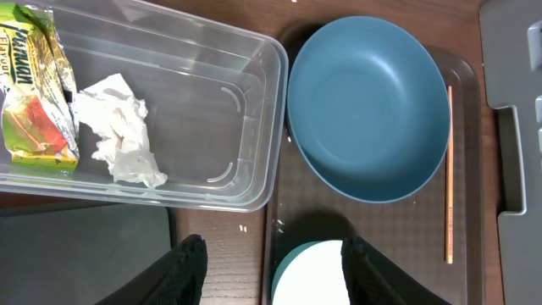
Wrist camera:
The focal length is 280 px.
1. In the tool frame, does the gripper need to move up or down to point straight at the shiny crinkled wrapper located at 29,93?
up
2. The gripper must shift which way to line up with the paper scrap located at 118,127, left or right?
left
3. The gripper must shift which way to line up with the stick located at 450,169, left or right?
right
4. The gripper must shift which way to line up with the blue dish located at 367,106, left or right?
right
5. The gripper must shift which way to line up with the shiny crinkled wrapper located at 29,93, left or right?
left
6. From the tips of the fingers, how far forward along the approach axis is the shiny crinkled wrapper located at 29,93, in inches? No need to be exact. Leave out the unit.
5
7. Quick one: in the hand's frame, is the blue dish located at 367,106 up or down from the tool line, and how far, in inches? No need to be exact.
down: 1
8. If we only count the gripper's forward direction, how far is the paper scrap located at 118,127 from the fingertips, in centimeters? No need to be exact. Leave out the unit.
15
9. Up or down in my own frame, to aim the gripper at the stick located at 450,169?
down
